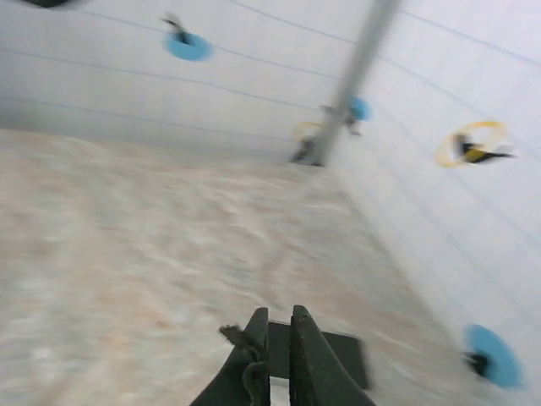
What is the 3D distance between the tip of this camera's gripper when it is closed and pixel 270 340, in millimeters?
328

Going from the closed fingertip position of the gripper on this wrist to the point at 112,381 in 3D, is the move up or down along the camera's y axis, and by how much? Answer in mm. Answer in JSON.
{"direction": "down", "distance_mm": 140}

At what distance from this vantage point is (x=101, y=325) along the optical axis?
360mm

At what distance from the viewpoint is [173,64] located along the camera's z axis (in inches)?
25.34

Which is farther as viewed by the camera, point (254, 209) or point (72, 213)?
point (254, 209)

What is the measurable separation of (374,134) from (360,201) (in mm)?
150

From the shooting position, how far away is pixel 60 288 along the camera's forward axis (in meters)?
0.377

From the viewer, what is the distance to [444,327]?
0.529 m

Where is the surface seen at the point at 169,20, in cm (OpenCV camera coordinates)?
(-18.9, -33.1, 59.4)

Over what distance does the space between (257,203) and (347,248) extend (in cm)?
18.8

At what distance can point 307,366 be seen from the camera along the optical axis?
2.43 inches

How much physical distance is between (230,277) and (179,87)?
0.420 meters

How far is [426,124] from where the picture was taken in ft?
1.953

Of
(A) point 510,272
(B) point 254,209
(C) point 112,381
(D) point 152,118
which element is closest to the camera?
(C) point 112,381

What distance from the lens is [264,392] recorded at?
0.080 m

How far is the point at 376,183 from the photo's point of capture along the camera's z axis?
0.702 meters

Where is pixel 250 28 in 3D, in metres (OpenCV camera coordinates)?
(-0.045, -0.342, 0.643)

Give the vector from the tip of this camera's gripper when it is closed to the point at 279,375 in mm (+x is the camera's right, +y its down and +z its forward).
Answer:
(4, 157, 271)

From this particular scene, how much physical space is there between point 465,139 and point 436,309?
0.285 meters

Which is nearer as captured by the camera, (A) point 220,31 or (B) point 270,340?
(B) point 270,340

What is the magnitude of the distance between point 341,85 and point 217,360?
0.653 metres

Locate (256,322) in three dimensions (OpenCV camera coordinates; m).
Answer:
(-0.004, 0.029, 0.082)

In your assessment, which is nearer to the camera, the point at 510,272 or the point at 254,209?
the point at 510,272

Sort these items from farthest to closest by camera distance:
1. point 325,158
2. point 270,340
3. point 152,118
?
point 325,158 > point 152,118 > point 270,340

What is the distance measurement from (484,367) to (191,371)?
1.369 feet

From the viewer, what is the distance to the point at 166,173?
0.614m

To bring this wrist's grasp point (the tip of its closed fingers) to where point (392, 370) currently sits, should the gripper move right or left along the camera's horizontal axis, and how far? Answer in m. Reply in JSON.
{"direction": "right", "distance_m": 0.155}
